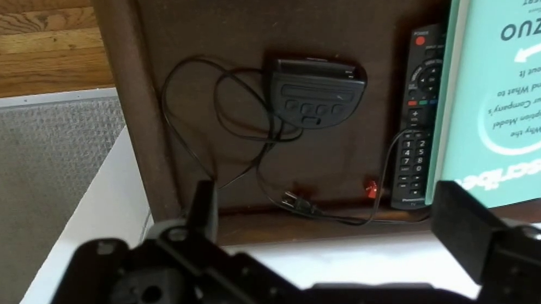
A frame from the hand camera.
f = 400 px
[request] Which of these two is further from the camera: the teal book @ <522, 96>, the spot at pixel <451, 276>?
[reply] spot at pixel <451, 276>
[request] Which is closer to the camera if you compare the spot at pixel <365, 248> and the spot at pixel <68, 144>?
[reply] spot at pixel <365, 248>
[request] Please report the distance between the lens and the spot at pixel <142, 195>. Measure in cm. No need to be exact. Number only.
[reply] 65
